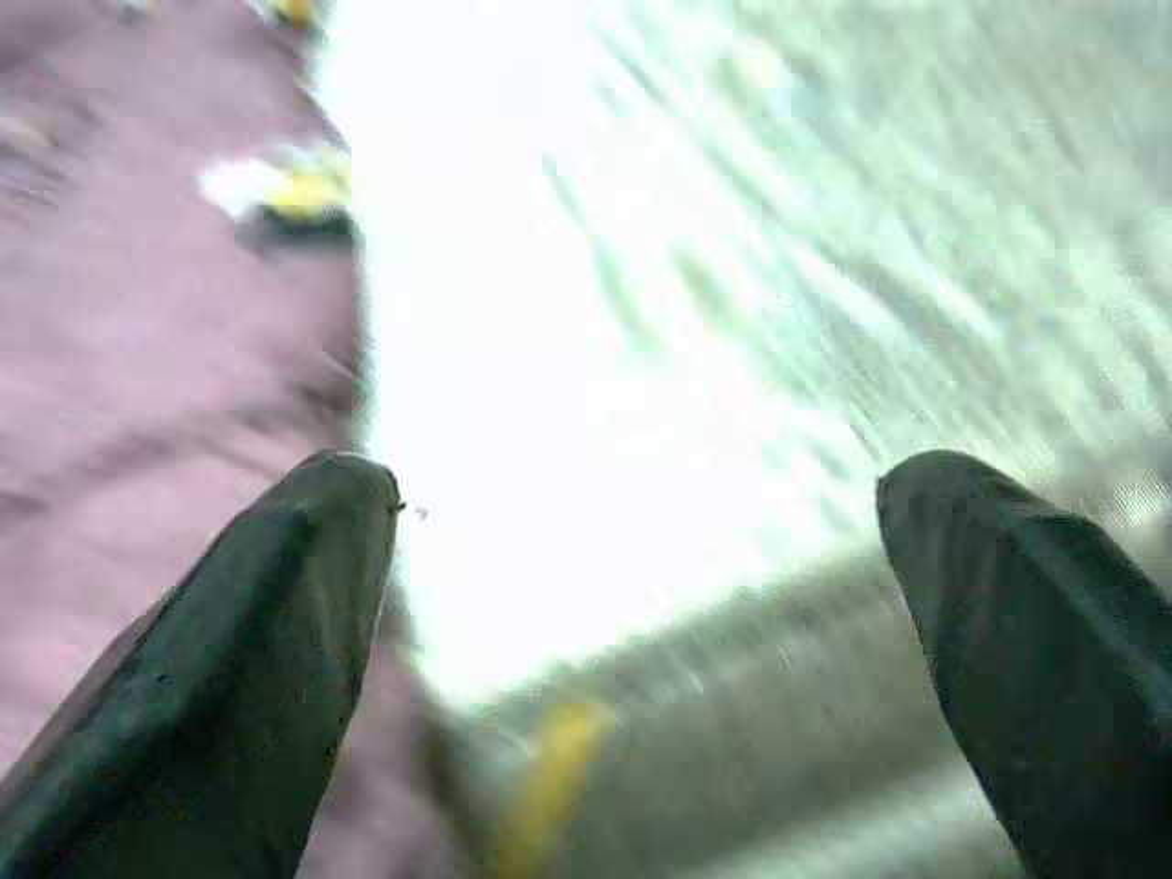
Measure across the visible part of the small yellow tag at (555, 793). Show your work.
Actual span ~ 1.3 cm
Edges: (525, 779), (575, 803)
Apparent span = sqrt((575 - 525)**2 + (803 - 779)**2) = 55 px
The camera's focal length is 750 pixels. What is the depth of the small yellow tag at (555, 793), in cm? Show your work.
Depth = focal length * actual span / apparent span = 750 * 1.3 / 55 = 17.7 cm
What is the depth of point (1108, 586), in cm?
6.5
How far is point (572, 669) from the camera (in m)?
0.167
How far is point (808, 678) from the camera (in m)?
0.170
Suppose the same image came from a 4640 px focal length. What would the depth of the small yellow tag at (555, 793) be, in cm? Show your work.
Depth = focal length * actual span / apparent span = 4640 * 1.3 / 55 = 109.7 cm
